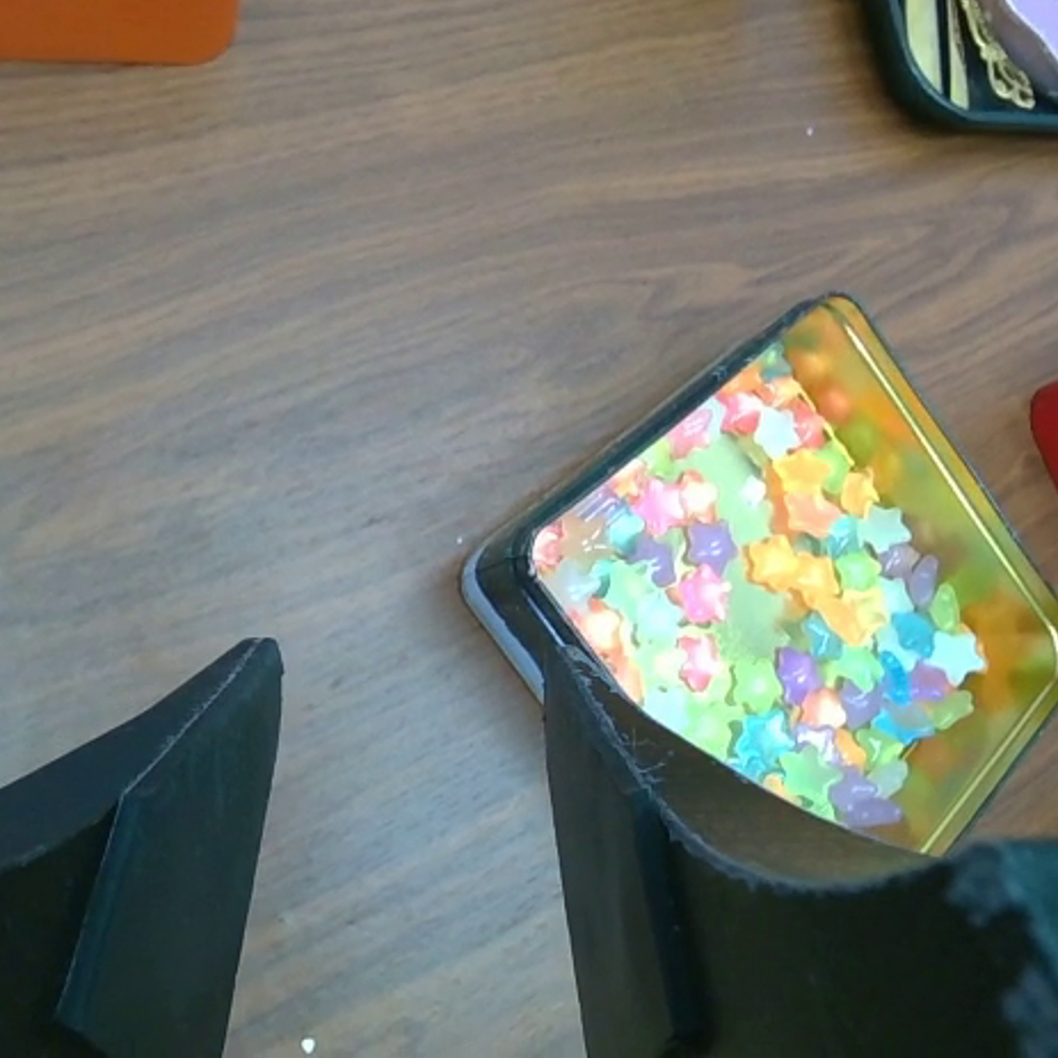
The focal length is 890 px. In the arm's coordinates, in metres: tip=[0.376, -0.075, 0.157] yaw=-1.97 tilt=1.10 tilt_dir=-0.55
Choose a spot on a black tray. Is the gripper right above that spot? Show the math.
Black tray: pixel (1036, 119)
Spot straight below the gripper: (294, 694)
Gap right in the image ≈ 0.335 m
Gap up in the image ≈ 0.273 m
Image right, in the arm's axes = (cos(yaw), sin(yaw)) = (cos(-1.97), sin(-1.97)) = (-0.389, -0.921)
Image up, in the arm's axes = (-sin(yaw), cos(yaw)) = (0.921, -0.389)
Move = gap right × image right + gap up × image up = 0.335 × (-0.389, -0.921) + 0.273 × (0.921, -0.389) = (0.121, -0.415) m
New position = tip + move = (0.376, -0.075) + (0.121, -0.415) = (0.497, -0.490) m
Length of the move = √(0.121² + (-0.415)²) = 0.432 m
Lined up (within 0.02 m)? 0.432 ≥ 0.02, so no
